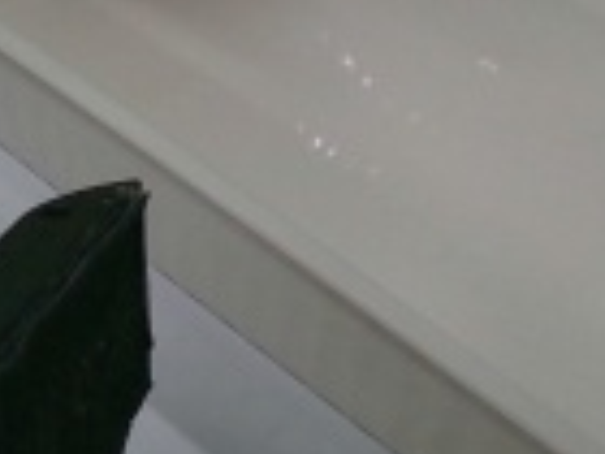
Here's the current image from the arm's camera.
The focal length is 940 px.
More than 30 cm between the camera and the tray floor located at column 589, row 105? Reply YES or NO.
NO
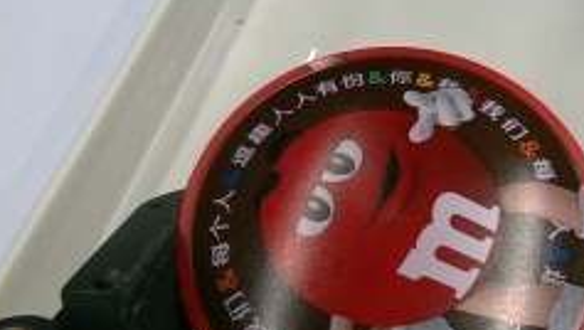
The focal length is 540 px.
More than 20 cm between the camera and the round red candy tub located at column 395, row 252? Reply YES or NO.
NO
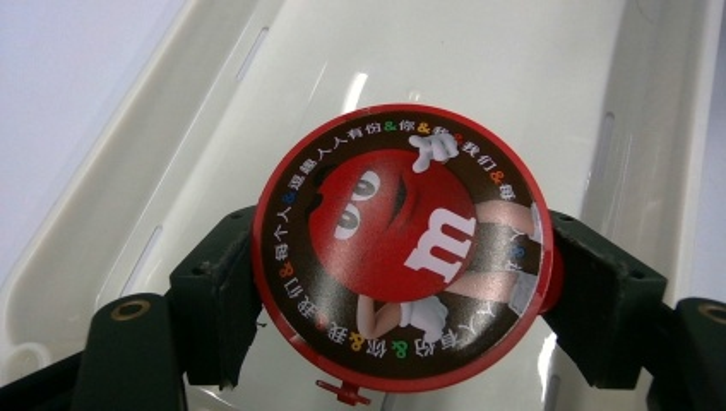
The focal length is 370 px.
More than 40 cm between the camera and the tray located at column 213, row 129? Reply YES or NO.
NO
